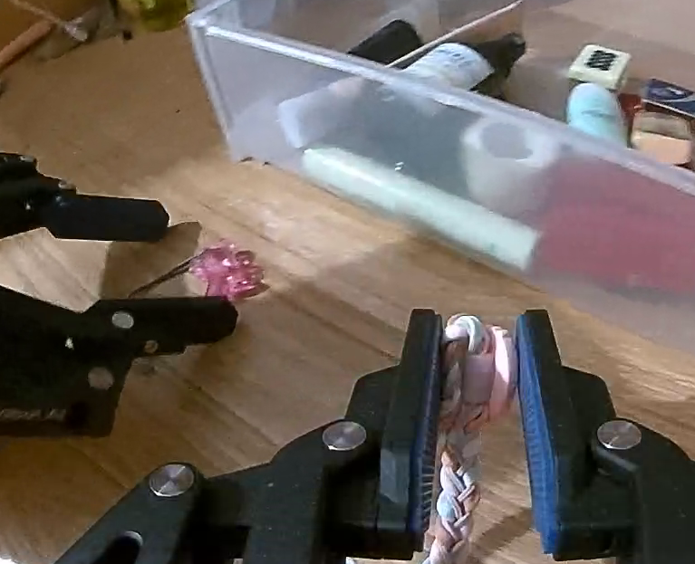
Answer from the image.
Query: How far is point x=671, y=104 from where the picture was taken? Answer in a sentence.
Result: In this image, the depth of point x=671, y=104 is roughly 223 millimeters.
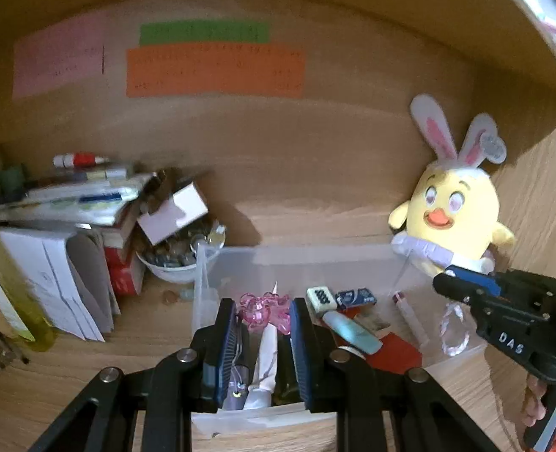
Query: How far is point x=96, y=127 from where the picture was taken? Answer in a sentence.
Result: In this image, the depth of point x=96, y=127 is roughly 242 millimeters.
